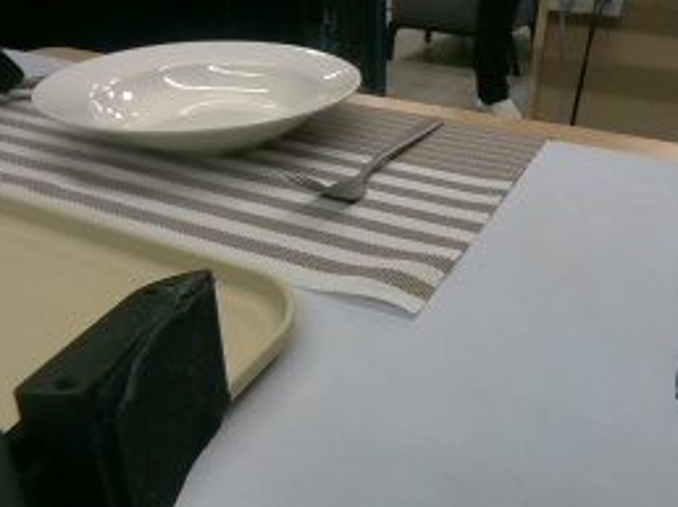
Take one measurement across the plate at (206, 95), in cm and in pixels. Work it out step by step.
Real size ≈ 19.2 cm
Opposite edges: (32, 98), (342, 98)
Size in pixels = 342 − 32 = 310 px
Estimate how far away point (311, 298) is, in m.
0.25
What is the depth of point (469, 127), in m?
0.44
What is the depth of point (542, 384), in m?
0.21
